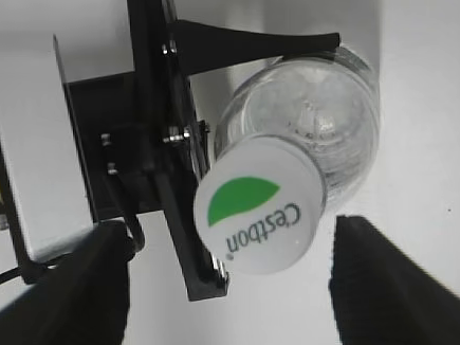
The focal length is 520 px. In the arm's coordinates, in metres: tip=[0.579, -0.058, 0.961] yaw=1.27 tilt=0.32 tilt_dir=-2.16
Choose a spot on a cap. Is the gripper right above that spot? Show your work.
Cap: at (259, 207)
Spot straight below the gripper: (231, 257)
Gap right in the image: about 0.007 m
Gap up in the image: about 0.013 m
Image right, in the arm's axes = (cos(yaw), sin(yaw)) = (cos(1.27), sin(1.27)) = (0.296, 0.955)
Image up, in the arm's axes = (-sin(yaw), cos(yaw)) = (-0.955, 0.296)
Move = gap right * image right + gap up * image up = 0.007 * (0.296, 0.955) + 0.013 * (-0.955, 0.296) = (-0.010, 0.011) m
Target = tip + move = (0.579, -0.058) + (-0.010, 0.011) = (0.569, -0.047) m
Length of the move = sqrt((-0.010)^2 + 0.011^2) = 0.015 m
Lined up (within 0.02 m)? 0.015 < 0.02, so yes
